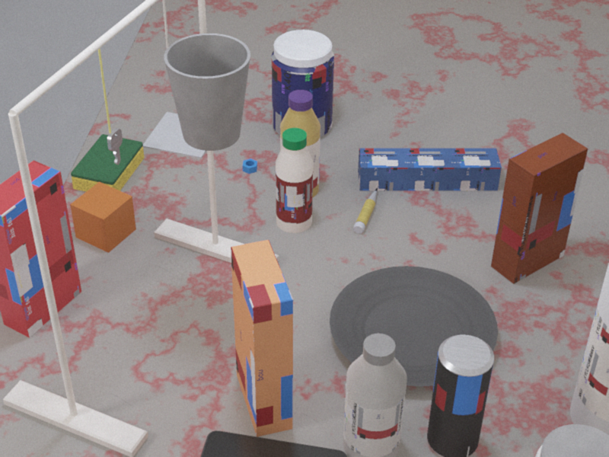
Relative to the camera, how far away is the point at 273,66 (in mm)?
1429

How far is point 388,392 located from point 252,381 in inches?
5.58

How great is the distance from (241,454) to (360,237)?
0.372 m

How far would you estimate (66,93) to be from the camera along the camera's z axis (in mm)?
3064

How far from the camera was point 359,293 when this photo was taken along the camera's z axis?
1.230 meters

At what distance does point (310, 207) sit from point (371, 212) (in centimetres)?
8.5

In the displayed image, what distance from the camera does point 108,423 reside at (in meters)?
1.080

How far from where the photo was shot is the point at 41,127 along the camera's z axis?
293.0 centimetres

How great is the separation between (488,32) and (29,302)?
36.32 inches

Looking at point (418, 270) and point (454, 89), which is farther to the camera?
point (454, 89)

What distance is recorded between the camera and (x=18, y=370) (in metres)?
1.150

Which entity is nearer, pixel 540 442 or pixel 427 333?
pixel 540 442

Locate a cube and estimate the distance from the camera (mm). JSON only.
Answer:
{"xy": [103, 216], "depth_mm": 1269}

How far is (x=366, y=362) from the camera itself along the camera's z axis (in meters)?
0.990

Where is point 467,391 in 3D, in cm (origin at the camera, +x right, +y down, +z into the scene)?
(15.5, 15.4, 99.2)

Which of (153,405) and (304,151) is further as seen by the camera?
(304,151)

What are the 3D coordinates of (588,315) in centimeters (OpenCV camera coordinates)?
(33.3, 10.2, 122.4)

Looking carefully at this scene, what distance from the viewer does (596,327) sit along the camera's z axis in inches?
40.02
